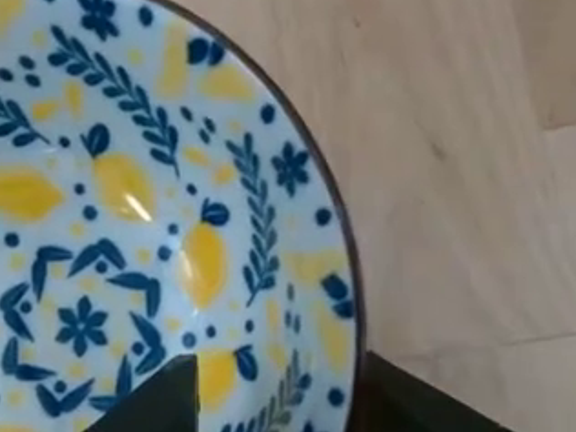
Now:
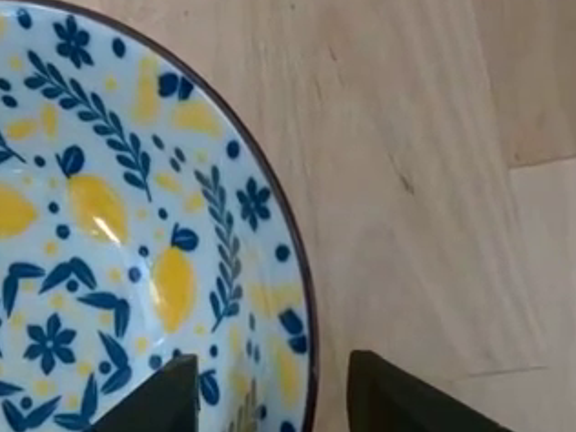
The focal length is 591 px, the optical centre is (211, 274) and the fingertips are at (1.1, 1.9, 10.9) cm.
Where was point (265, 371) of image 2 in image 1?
[307, 341]
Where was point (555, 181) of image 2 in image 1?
out of view
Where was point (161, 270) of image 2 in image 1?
[191, 247]
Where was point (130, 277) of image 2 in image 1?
[160, 256]
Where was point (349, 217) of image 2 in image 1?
[378, 186]
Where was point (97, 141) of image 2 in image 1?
[123, 117]
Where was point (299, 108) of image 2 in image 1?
[323, 77]
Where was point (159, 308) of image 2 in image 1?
[191, 286]
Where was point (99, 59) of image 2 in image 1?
[125, 29]
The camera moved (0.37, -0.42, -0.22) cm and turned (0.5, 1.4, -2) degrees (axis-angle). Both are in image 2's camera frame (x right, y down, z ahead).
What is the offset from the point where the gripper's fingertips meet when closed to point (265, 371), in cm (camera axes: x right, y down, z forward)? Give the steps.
Match in image 1: (307, 341)
Lens distortion: small
Without the rotation = (307, 341) rotated by (-0.5, -1.4, 2) degrees = (290, 349)
Disparity in x = 290 - 265 = 25 px
Pixels from centre = 290 - 211 = 79 px
Depth = (focal length * move right - pixels from centre * move ahead) / disparity = (591 * 0.37 - 79 * (-0.22)) / 25 = (218.67 - (-17.38)) / 25 = 236.05 / 25 = 9.4 cm
Right of the camera = (x - centre x) * depth / focal length = (265 - 211) * 9.4 / 591 = 0.9 cm
Down from the camera = (y - centre y) * depth / focal length = (371 - 274) * 9.4 / 591 = 1.5 cm
From the fingertips = (right, down, depth) - fingertips = (0.9, 1.5, 9.4) - (1.1, 1.9, 10.9) = (-0.2, -0.4, -1.5) cm
If I closed now, would that point be between the fingertips? yes
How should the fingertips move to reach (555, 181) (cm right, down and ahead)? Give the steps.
Match in image 1: out of view, so can't triangulate
Depth ~ 13.9 cm
Right of the camera = (x - centre x) * depth / focal length = (555 - 211) * 13.9 / 591 = 8.1 cm
Down from the camera = (y - centre y) * depth / focal length = (181 - 274) * 13.9 / 591 = -2.2 cm
From the fingertips = (right, down, depth) - fingertips = (8.1, -2.2, 13.9) - (1.1, 1.9, 10.9) = (7.0, -4.1, 3.0) cm
If I closed now, would that point be between the fingertips? no
